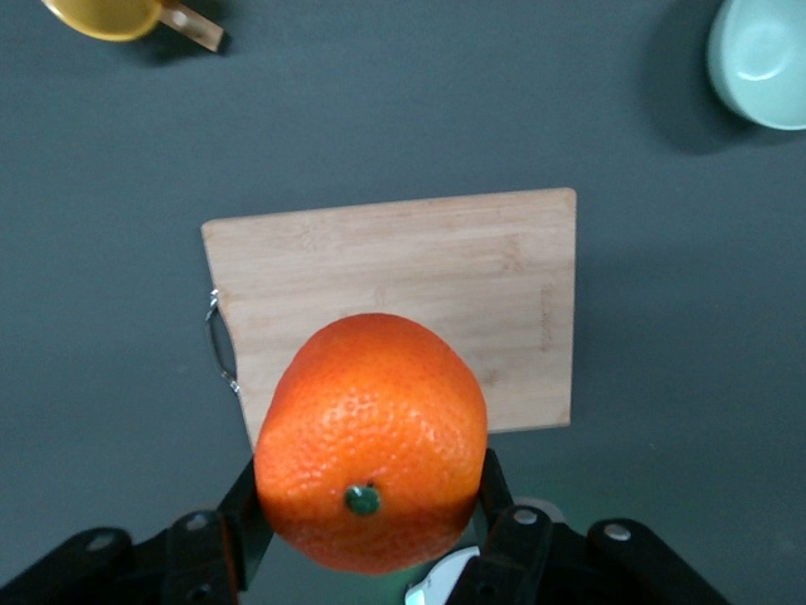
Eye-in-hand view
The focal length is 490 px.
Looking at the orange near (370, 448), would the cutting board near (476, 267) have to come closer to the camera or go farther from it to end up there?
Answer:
Closer
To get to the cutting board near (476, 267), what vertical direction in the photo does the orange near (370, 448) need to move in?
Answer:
Up
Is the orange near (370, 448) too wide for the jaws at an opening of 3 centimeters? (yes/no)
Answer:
Yes
